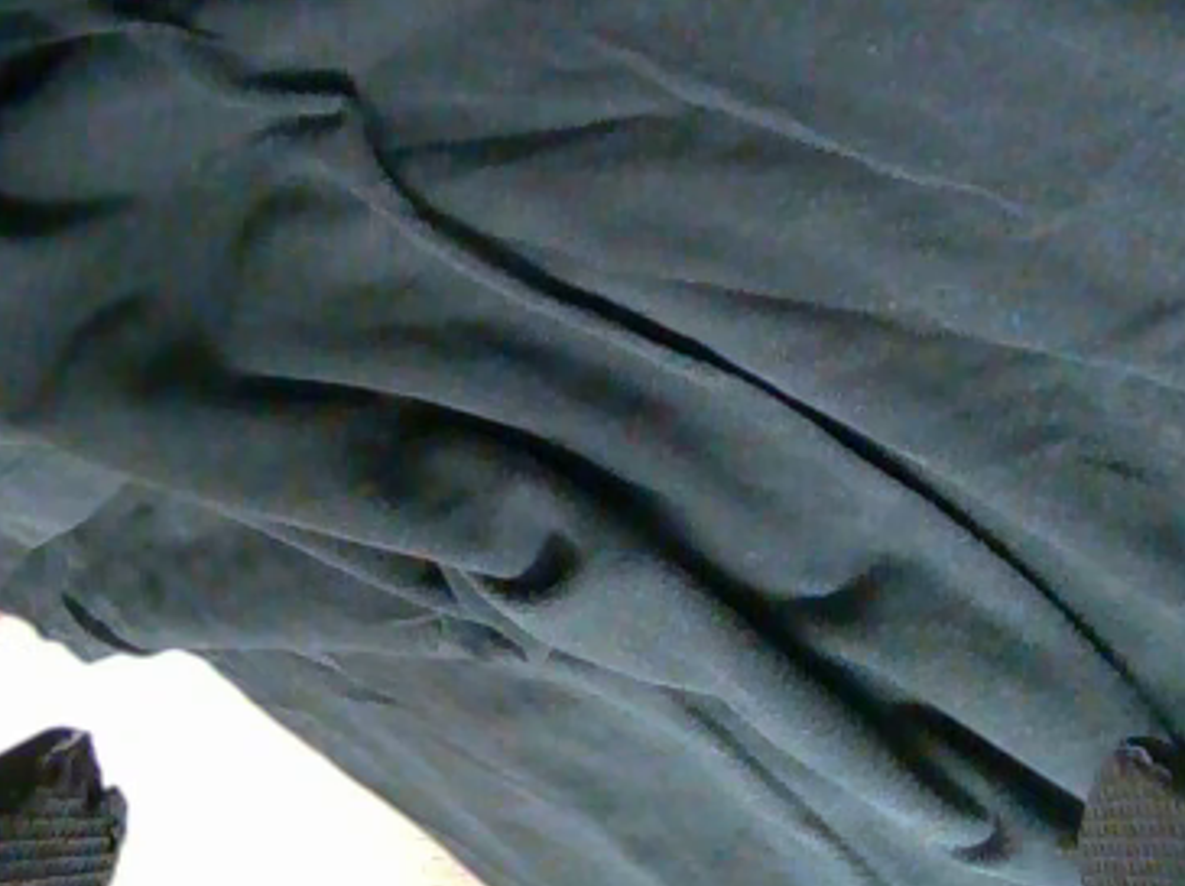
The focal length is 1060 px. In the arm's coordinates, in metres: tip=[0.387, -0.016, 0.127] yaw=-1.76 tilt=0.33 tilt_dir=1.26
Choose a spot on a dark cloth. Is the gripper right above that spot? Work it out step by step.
Dark cloth: at (784, 309)
Spot straight below the gripper: (811, 340)
Error right in the picture ≈ -0.005 m
Error up in the picture ≈ 0.006 m
Picture right, in the arm's axes = (cos(yaw), sin(yaw)) = (cos(-1.76), sin(-1.76)) = (-0.188, -0.982)
Picture up, in the arm's axes = (-sin(yaw), cos(yaw)) = (0.982, -0.188)
Move = error right × picture right + error up × picture up = -0.005 × (-0.188, -0.982) + 0.006 × (0.982, -0.188) = (0.007, 0.004) m
Goal = tip + move = (0.387, -0.016) + (0.007, 0.004) = (0.394, -0.012) m
Distance to move = √(0.007² + 0.004²) = 0.008 m
Lined up (within 0.02 m)? 0.008 < 0.02, so yes
